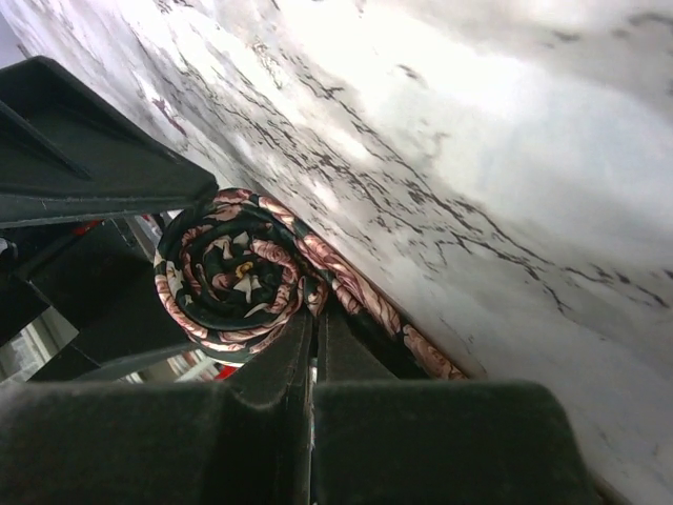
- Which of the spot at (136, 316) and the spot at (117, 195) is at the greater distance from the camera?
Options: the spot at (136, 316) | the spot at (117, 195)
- the spot at (136, 316)
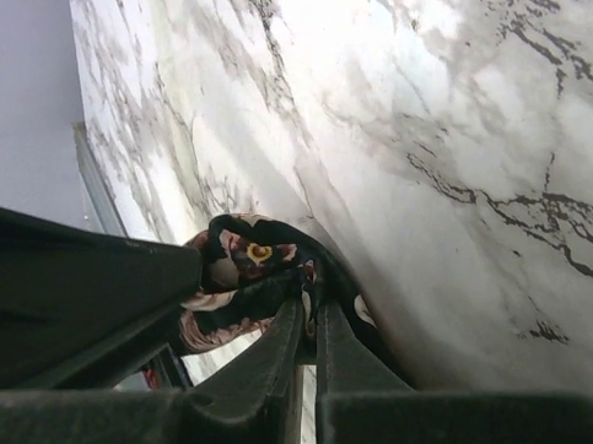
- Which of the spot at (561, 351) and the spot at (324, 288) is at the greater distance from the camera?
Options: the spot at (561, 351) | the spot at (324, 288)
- the spot at (324, 288)
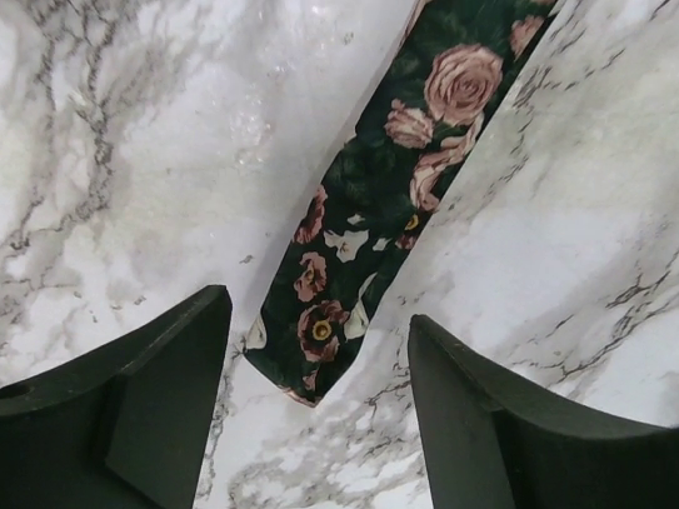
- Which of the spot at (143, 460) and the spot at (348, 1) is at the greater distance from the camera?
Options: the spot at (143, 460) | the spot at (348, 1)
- the spot at (348, 1)
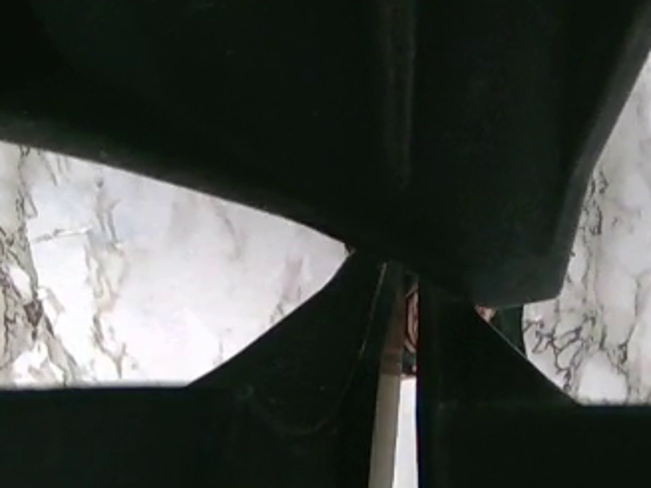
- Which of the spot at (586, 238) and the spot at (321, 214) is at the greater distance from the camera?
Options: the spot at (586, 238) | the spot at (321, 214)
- the spot at (586, 238)
